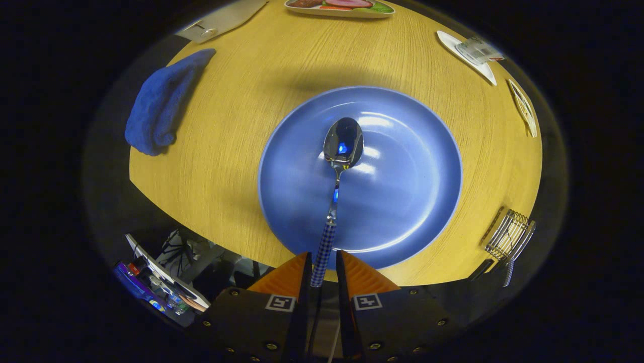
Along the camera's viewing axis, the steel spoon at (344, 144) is 136 millimeters out.
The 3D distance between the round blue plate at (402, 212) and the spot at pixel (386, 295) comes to 122 millimeters.
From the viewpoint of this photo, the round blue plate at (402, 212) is 170 millimeters away.
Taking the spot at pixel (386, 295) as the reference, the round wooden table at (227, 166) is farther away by 104 millimeters.
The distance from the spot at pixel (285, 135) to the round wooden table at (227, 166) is 91 millimeters.
